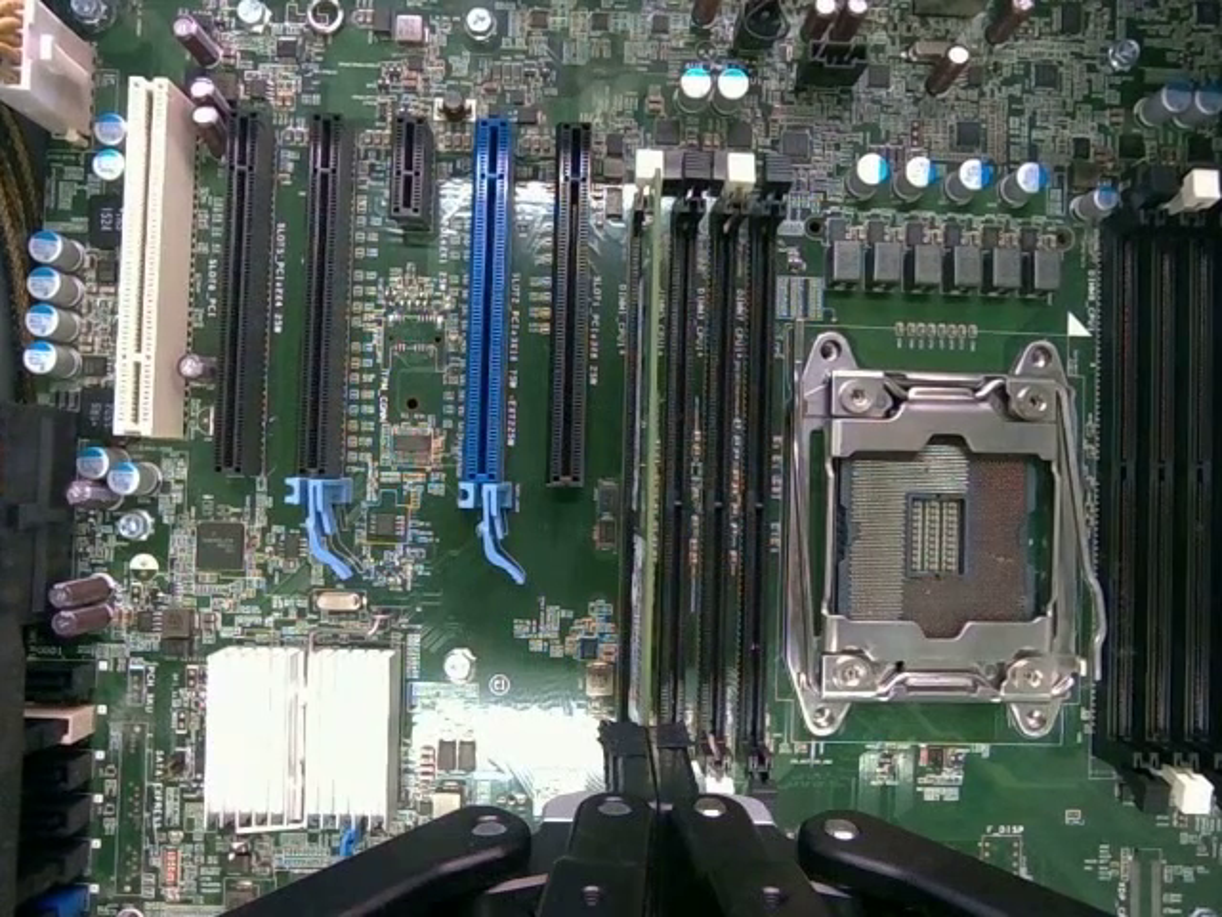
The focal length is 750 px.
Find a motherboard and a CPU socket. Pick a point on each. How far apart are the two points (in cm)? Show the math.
Motherboard: pixel (715, 367), depth ≈ 19.5 cm
CPU socket: pixel (936, 482), depth ≈ 19.4 cm
Offset in the image plane ≈ 6.5 cm
Depth offset = 19.5 - 19.4 = 0.1 cm
Total distance = √(offset in the image plane² + depth offset²) = √(6.5² + 0.1²) = 6.5 cm
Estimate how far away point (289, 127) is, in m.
0.195
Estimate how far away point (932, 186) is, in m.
0.199
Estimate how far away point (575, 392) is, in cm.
19.4
